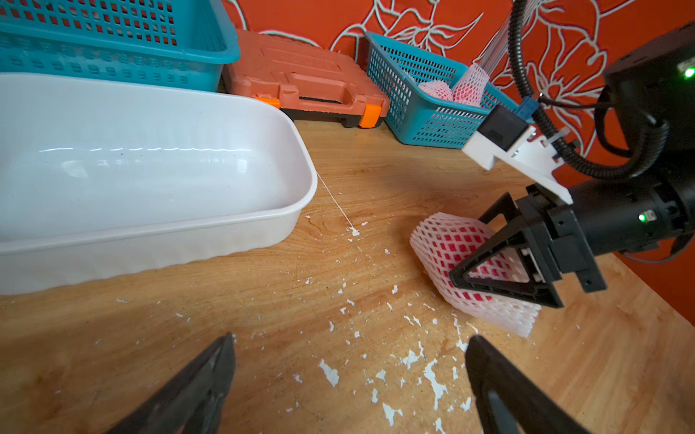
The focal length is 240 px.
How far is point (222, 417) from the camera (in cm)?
15.3
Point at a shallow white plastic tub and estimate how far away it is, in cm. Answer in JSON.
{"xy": [148, 177], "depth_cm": 24.0}
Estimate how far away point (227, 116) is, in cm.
27.1
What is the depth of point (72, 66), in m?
0.195
